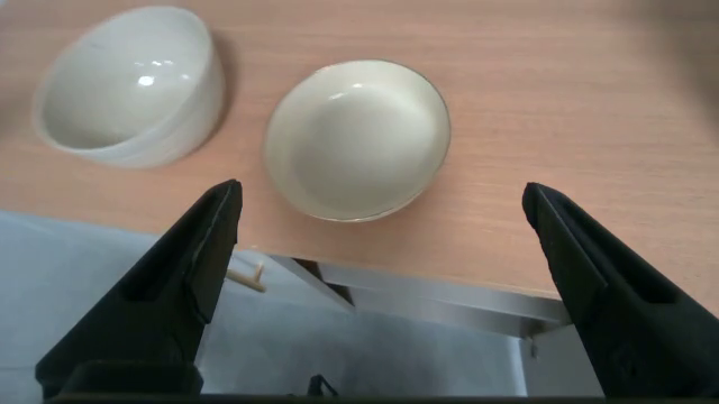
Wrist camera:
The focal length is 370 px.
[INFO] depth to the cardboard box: not visible
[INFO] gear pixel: no gear in this image
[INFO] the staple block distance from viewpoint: not in the image
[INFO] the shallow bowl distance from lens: 0.304 m
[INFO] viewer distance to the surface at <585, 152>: 0.256 m
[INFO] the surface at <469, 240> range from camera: 0.247 m
